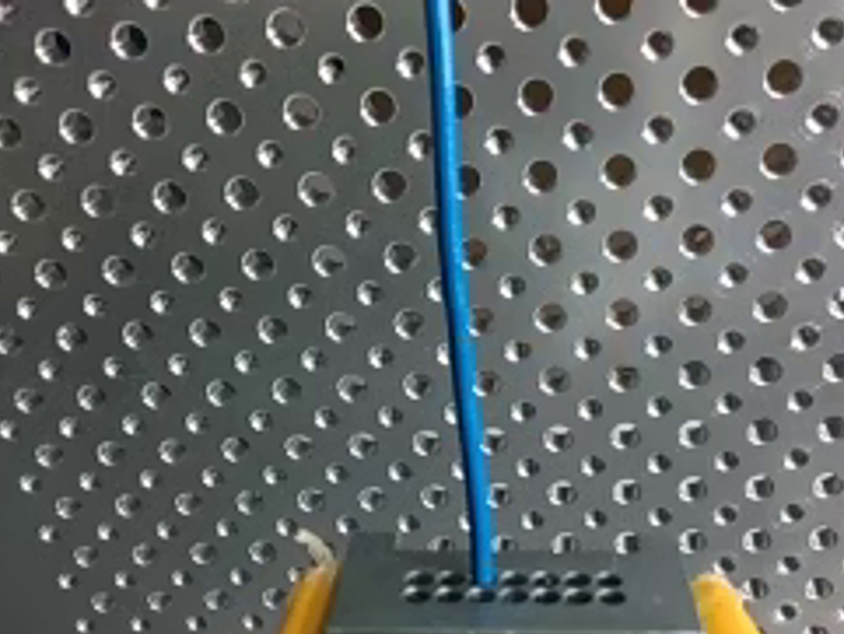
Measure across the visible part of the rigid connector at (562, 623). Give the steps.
Actual size ≈ 4.0 cm
Endpoints: (330, 623), (695, 623)
Size in the image = 695 - 330 = 365 px
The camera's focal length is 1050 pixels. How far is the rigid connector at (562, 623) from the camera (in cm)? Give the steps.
Distance from the camera = focal length · actual size / size in the image = 1050 · 4.0 / 365 = 11.5 cm
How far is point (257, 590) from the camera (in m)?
0.356
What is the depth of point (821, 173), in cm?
26.9
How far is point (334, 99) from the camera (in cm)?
26.7
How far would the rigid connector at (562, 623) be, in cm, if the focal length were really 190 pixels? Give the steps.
Distance from the camera = focal length · actual size / size in the image = 190 · 4.0 / 365 = 2.1 cm
